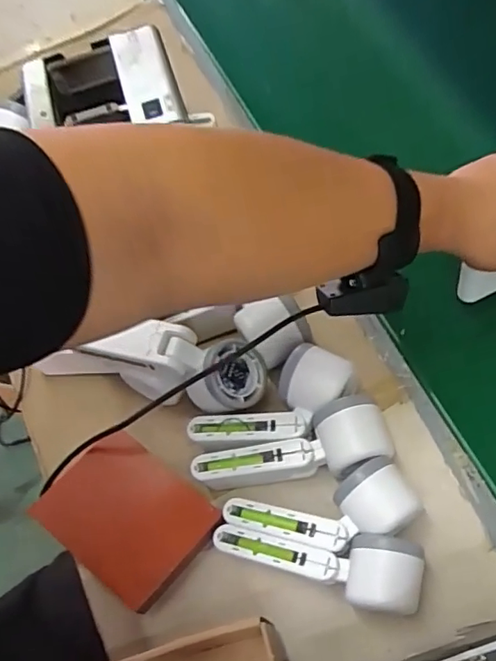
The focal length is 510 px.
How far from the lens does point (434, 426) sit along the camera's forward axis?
0.43 metres

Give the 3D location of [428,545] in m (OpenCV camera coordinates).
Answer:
(0.149, 0.180, 0.372)

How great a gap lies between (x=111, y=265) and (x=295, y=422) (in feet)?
0.65

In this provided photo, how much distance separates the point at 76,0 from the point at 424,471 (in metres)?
0.81

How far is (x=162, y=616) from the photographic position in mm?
398

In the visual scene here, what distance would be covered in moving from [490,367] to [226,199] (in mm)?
497

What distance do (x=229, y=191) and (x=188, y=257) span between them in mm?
40

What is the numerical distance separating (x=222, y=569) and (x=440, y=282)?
43.2 cm

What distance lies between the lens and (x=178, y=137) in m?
0.32

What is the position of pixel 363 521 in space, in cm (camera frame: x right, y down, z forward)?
(8.9, 15.2, 36.0)

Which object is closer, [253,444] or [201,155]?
[201,155]

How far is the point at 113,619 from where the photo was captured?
405 mm

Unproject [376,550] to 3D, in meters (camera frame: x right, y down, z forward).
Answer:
(0.094, 0.165, 0.336)

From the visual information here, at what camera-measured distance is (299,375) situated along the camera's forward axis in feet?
1.46

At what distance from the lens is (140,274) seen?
30.5 centimetres

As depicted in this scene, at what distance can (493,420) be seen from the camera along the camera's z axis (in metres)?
0.67

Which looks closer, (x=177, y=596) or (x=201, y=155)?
(x=201, y=155)

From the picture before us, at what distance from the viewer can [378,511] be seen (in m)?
0.36

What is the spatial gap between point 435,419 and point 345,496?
0.12 metres

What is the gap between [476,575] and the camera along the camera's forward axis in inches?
13.68
